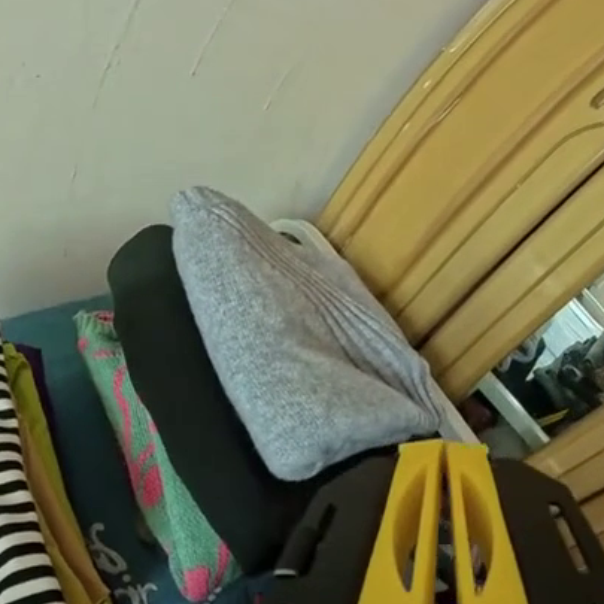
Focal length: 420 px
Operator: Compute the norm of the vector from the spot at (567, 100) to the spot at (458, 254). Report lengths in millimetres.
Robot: about 218 millimetres
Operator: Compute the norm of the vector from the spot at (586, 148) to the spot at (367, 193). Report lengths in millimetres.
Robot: about 282 millimetres
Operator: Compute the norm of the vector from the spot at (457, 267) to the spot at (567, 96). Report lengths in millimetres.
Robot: about 237 millimetres
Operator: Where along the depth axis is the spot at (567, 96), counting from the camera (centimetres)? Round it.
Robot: about 38 centimetres
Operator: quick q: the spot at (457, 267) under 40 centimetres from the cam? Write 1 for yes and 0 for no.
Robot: 0
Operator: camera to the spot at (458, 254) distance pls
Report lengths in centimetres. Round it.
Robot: about 49 centimetres
